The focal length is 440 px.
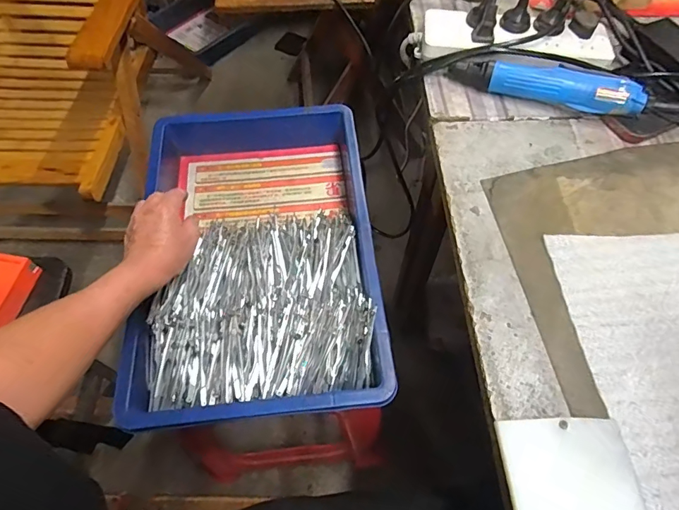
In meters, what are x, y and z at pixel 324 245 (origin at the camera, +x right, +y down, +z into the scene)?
(-0.019, -0.012, 0.556)

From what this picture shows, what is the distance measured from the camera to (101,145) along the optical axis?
0.885 meters

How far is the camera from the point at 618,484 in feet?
1.047

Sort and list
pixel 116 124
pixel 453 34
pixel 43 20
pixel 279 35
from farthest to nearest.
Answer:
1. pixel 279 35
2. pixel 43 20
3. pixel 116 124
4. pixel 453 34

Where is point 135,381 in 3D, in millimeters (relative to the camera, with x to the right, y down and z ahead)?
(-216, 134, 466)

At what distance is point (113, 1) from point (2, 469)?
2.597 ft

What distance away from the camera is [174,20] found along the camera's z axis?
4.944 ft

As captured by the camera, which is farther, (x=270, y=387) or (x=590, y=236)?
(x=270, y=387)

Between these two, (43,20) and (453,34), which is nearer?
(453,34)

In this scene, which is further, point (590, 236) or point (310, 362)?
point (310, 362)

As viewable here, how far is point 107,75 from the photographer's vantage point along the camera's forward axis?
1016 millimetres

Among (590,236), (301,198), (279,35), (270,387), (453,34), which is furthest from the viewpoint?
(279,35)

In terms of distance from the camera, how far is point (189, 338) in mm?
496

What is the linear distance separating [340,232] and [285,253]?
0.246 feet

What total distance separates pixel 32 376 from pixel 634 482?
0.432 m

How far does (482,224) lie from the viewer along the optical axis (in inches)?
17.29

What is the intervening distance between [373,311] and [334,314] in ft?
0.145

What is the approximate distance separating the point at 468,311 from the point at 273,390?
0.732 ft

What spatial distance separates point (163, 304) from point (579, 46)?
1.887ft

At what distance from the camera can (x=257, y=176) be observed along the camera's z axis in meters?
0.680

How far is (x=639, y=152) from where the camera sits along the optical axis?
48.1 centimetres

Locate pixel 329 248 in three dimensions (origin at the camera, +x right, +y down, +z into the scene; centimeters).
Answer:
(-1.2, -0.8, 54.4)

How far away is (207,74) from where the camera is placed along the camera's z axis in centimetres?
133.2
